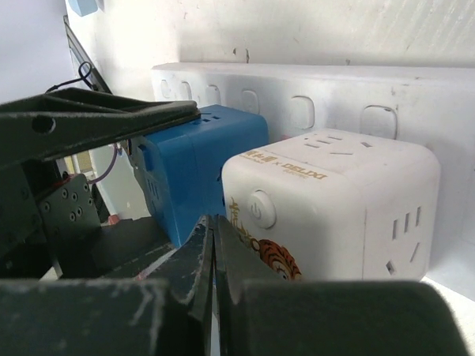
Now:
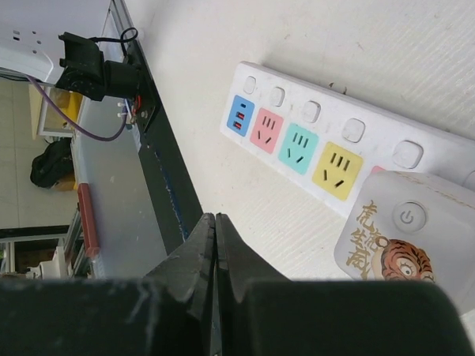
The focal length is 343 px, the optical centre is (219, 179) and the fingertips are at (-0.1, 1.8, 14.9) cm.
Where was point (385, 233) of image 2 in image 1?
[253, 234]
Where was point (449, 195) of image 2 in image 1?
[299, 165]
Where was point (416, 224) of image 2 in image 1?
[269, 217]
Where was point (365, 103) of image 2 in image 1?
[257, 66]
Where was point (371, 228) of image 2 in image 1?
[243, 231]
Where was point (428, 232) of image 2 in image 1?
[282, 223]
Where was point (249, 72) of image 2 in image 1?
[160, 76]
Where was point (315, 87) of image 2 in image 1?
[214, 66]
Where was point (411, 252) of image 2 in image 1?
[278, 252]
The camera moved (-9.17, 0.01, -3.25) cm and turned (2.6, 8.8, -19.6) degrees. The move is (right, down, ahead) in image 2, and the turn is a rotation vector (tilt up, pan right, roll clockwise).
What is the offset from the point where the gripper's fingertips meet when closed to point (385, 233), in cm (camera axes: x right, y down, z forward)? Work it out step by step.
Same point in image 1: (253, 234)
Lens distortion: small
With the camera's turn undone = (253, 234) rotated by (-2.6, -8.8, 19.6) degrees = (178, 249)
Parallax in x = 178 - 385 = -207 px
Pixels from centre = 178 - 219 = -41 px
Depth = (focal length * move right - pixels from centre * move ahead) / parallax = (343 * (-9.17) - (-41) * (-3.25)) / (-207) = (-3145.31 - 133.25) / (-207) = -3278.56 / (-207) = 15.8 cm
Right of the camera = (x - centre x) * depth / focal length = (385 - 219) * 15.8 / 343 = 7.6 cm
Down from the camera = (y - centre y) * depth / focal length = (233 - 179) * 15.8 / 343 = 2.5 cm
Offset = (right, down, depth) - fingertips = (7.6, 2.5, 15.8) - (-0.1, 1.8, 14.9) = (7.7, 0.7, 0.9) cm
Between the fingers? no
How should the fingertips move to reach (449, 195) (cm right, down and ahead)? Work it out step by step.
Same point in image 1: (299, 165)
Lens distortion: small
With the camera's turn undone = (299, 165) rotated by (-2.6, -8.8, 19.6) degrees = (243, 199)
Parallax in x = 243 - 449 = -206 px
Pixels from centre = 243 - 219 = 24 px
Depth = (focal length * move right - pixels from centre * move ahead) / parallax = (343 * (-9.17) - 24 * (-3.25)) / (-206) = (-3145.31 - (-78)) / (-206) = -3067.31 / (-206) = 14.9 cm
Right of the camera = (x - centre x) * depth / focal length = (449 - 219) * 14.9 / 343 = 10.0 cm
Down from the camera = (y - centre y) * depth / focal length = (195 - 179) * 14.9 / 343 = 0.7 cm
Offset = (right, down, depth) - fingertips = (10.0, 0.7, 14.9) - (-0.1, 1.8, 14.9) = (10.1, -1.1, 0.0) cm
Between the fingers? no
